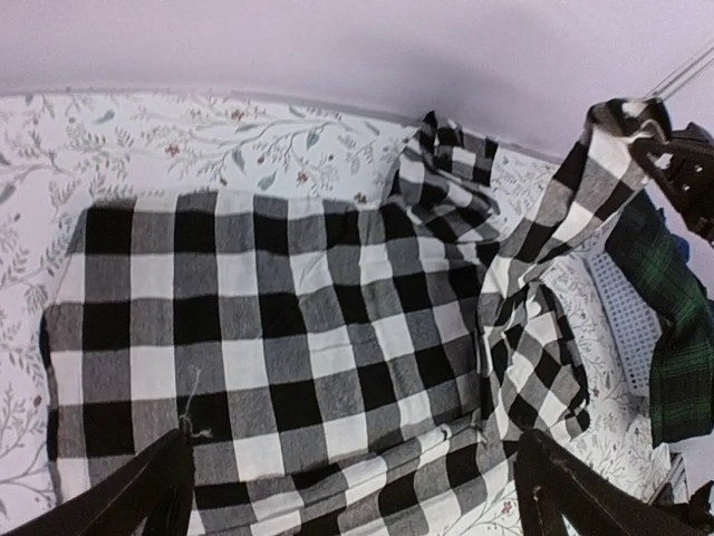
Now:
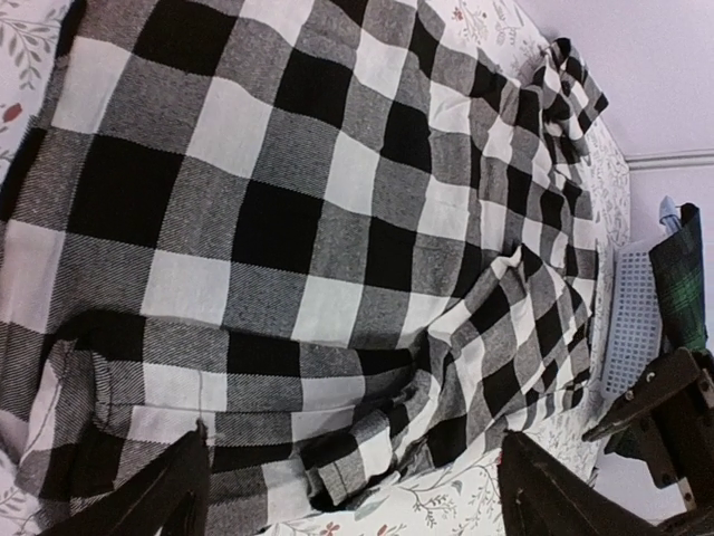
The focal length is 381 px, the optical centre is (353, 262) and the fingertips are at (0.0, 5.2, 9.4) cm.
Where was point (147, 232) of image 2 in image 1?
[128, 447]
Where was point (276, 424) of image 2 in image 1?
[241, 534]
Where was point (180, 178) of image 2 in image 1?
[133, 413]
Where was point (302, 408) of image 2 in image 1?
[257, 520]
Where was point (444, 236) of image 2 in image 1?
[337, 371]
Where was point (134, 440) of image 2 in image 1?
out of view
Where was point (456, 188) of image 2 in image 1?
[335, 331]
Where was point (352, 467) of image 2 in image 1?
out of view
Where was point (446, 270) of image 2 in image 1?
[350, 395]
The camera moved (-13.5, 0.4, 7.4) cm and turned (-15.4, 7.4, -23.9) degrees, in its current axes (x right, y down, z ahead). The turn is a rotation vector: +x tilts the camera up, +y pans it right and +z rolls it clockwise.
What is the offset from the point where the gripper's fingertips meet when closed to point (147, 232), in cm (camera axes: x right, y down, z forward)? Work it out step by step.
In image 1: (128, 447)
Lens distortion: too large to triangulate
Depth by eye ≈ 13.7 cm
Right of the camera ≈ -8.2 cm
Down from the camera ≈ -1.2 cm
Offset = (right, down, depth) − fingertips = (-8.2, -1.2, 13.7) − (0.0, 5.2, 9.4) = (-8.2, -6.4, 4.3) cm
Is that point where the fingertips would close? no
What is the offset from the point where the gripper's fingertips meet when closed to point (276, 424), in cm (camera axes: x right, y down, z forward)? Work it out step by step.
In image 1: (241, 534)
Lens distortion: too large to triangulate
Depth by eye ≈ 16.5 cm
Right of the camera ≈ -3.6 cm
Down from the camera ≈ 7.6 cm
Offset = (right, down, depth) − fingertips = (-3.6, 7.6, 16.5) − (0.0, 5.2, 9.4) = (-3.6, 2.4, 7.1) cm
Is that point where the fingertips would close? no
